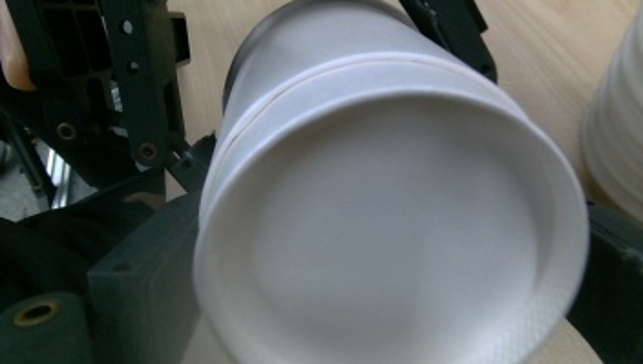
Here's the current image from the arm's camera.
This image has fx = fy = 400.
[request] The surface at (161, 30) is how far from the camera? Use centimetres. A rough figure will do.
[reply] 10 centimeters
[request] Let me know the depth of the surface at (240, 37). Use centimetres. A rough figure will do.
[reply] 27 centimeters
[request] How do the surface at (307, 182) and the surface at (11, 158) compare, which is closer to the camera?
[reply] the surface at (307, 182)
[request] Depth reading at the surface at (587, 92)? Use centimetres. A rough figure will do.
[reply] 18 centimeters
